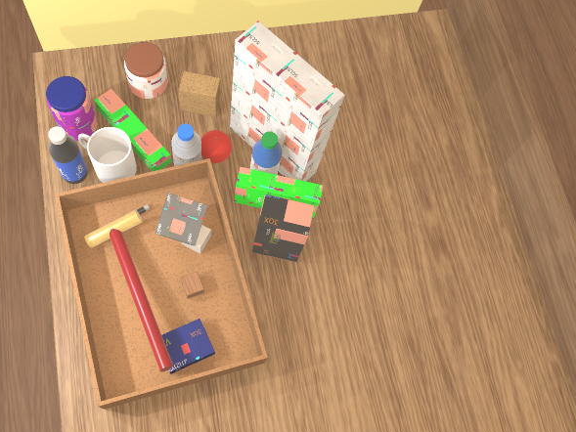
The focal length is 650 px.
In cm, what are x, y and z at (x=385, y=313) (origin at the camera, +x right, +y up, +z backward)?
(19.0, -19.0, -127.9)

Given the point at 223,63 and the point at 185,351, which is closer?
the point at 185,351

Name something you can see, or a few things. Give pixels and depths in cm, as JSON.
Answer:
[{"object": "bottle", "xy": [266, 153], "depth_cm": 121.3}, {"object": "block", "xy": [192, 284], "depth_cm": 122.3}, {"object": "box", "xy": [276, 186], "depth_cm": 124.3}, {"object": "hammer", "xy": [133, 281], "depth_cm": 118.5}]

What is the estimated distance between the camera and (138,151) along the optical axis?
130.1 cm

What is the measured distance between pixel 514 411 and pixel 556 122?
145.6cm

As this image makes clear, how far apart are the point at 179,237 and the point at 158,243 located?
3.30 inches

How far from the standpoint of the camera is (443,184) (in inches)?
54.77

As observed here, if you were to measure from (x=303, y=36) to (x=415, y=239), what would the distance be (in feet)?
1.73

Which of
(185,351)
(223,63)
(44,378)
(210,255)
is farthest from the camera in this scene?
(44,378)

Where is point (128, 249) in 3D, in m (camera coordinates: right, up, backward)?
(-0.304, -0.064, -1.230)

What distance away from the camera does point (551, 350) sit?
129.1 cm

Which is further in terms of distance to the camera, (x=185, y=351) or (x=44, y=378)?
(x=44, y=378)

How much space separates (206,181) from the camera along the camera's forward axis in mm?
1329

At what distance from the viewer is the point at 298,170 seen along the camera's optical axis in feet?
4.20

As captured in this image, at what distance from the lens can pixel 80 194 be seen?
1.23 metres

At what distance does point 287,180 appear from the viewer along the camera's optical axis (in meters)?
1.25

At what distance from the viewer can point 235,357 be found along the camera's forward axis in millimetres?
1213

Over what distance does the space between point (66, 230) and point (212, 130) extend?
351 millimetres
